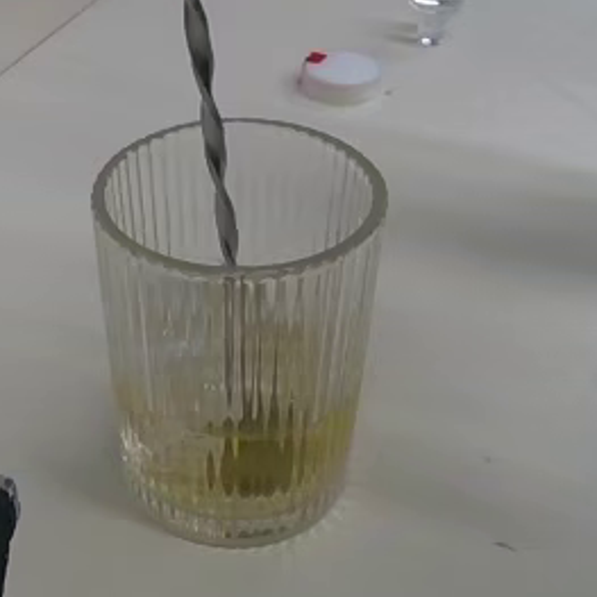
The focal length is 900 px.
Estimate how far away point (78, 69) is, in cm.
46.4
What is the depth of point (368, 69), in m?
0.444
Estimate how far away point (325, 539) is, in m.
0.248
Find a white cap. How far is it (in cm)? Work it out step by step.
Location: (334, 76)
Opposite edges: (300, 79), (380, 79)
Span in the image = 380 - 300 = 80 px
Physical span ≈ 3.9 cm
Distance = focal length * physical span / span in the image = 900 * 3.9 / 80 = 43.9 cm
